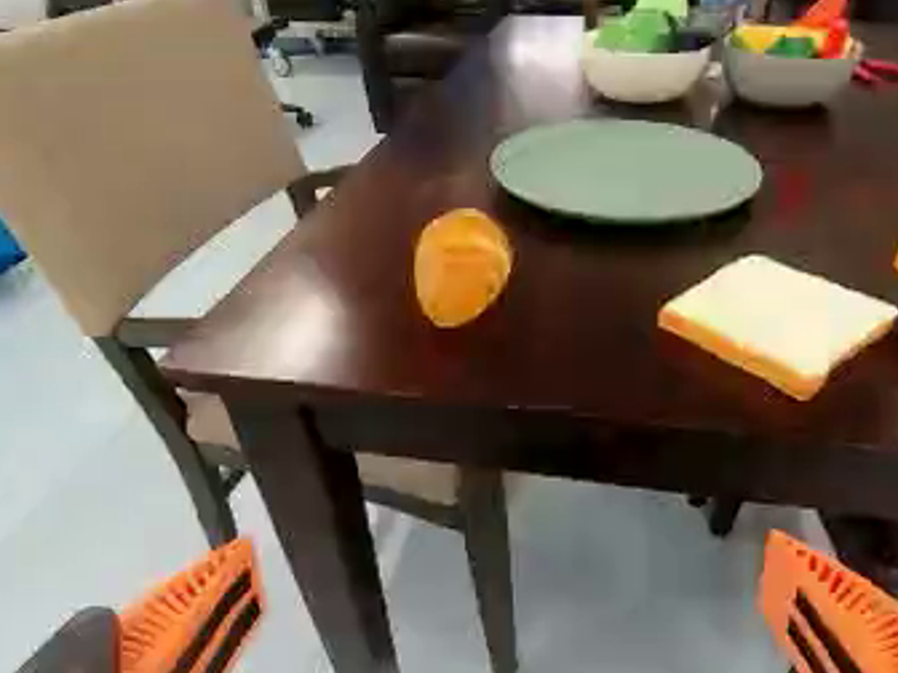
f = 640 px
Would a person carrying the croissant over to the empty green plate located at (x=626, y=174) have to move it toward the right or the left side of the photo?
Right.
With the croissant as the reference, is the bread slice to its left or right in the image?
Right.
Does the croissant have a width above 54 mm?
Yes.
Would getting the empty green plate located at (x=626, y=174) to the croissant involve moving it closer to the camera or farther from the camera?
Closer.
